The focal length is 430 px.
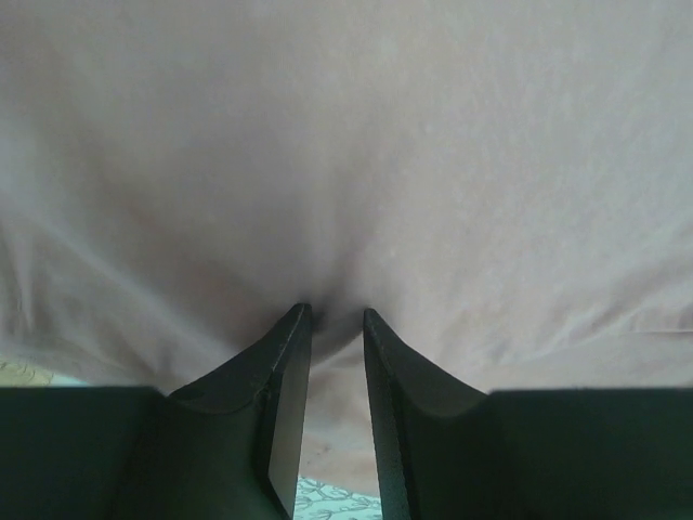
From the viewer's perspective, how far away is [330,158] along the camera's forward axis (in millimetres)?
121

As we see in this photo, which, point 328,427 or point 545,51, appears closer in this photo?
point 545,51

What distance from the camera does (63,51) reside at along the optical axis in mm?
95

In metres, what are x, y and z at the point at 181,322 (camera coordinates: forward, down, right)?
(0.148, 0.020, -0.055)

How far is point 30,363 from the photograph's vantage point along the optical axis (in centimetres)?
14.6

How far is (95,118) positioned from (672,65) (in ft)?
0.517

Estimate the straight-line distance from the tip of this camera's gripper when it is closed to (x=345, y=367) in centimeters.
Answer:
3.3

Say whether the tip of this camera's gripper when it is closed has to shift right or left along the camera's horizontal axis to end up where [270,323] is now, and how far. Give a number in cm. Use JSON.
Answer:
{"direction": "left", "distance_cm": 2.3}

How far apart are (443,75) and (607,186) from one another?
7.3 centimetres

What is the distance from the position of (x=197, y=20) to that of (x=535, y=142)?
0.099 metres

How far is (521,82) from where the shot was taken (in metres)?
0.116

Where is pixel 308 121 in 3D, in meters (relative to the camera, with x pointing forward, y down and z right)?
(0.114, -0.038, -0.008)

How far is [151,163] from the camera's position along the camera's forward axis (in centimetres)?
11.4

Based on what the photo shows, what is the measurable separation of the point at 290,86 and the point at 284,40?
0.035 feet

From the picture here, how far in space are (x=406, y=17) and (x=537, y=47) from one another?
37 mm

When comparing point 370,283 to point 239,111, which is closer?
point 239,111

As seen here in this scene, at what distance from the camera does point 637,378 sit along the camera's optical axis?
205 mm

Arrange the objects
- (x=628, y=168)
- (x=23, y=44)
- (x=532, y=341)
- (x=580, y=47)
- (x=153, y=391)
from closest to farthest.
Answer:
1. (x=153, y=391)
2. (x=23, y=44)
3. (x=580, y=47)
4. (x=628, y=168)
5. (x=532, y=341)

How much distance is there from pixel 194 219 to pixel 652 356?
0.210 meters

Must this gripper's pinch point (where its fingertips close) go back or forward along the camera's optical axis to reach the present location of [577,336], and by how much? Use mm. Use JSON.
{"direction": "forward", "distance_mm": 31}

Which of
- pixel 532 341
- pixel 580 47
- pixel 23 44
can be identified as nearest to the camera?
pixel 23 44

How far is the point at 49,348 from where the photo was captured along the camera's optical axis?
14.4 centimetres

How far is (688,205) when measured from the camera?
0.482 feet

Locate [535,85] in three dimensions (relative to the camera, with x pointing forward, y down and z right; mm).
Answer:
(117, -50, 55)

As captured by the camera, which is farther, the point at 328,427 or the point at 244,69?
the point at 328,427

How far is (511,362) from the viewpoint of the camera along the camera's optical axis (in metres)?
0.185

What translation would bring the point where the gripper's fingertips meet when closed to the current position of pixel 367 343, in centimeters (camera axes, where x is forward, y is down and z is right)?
(-2.3, 0.6, 1.0)
